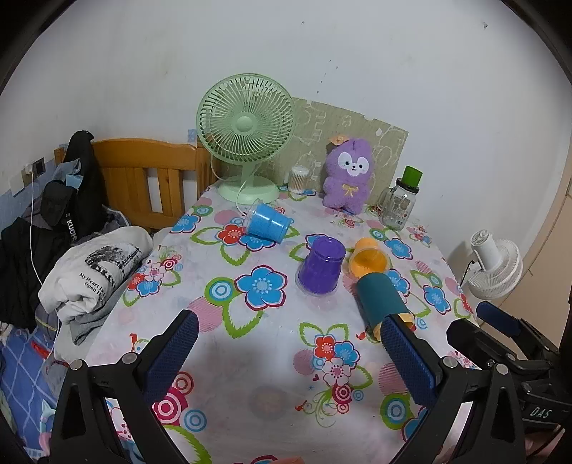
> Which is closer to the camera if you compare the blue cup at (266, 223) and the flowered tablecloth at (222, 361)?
The flowered tablecloth
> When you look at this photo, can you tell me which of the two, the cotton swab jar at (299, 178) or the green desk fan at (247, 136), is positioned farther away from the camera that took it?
The cotton swab jar
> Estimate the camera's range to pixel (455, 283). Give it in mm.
449 millimetres
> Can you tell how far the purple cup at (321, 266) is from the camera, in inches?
12.8 inches
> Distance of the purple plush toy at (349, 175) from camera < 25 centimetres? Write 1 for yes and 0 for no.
0
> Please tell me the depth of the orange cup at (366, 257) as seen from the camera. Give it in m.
0.414 metres
